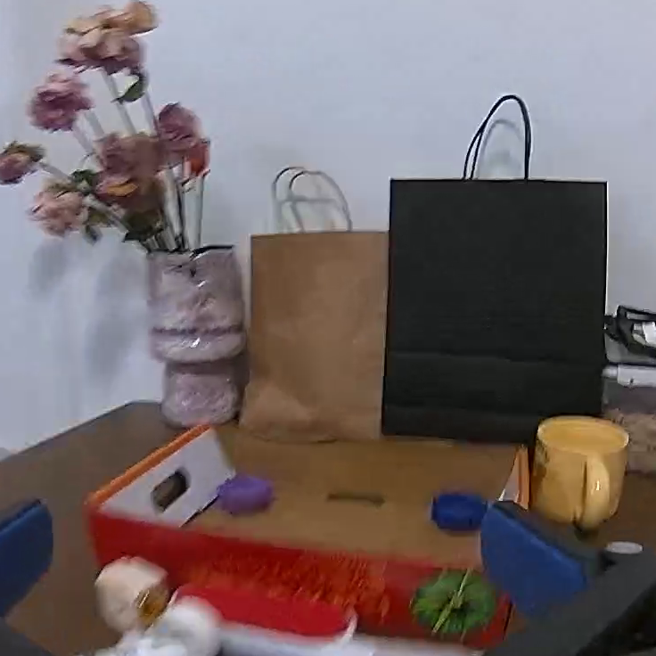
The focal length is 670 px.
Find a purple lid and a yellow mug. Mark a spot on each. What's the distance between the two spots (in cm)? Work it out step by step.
Purple lid: at (245, 494), depth: about 63.3 cm
Yellow mug: at (579, 471), depth: about 55.4 cm
Gap across the image: about 30.8 cm
Depth gap = 63.3 - 55.4 = 7.9 cm
Total distance = sqrt(gap across the image^2 + depth gap^2) = sqrt(30.8^2 + 7.9^2) = 31.8 cm
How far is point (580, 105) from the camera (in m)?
0.704
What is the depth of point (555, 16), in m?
0.690
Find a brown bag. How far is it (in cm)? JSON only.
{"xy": [316, 330], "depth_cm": 84.0}
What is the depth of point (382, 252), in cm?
79.2
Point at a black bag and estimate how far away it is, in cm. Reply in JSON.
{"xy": [495, 307], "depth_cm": 69.7}
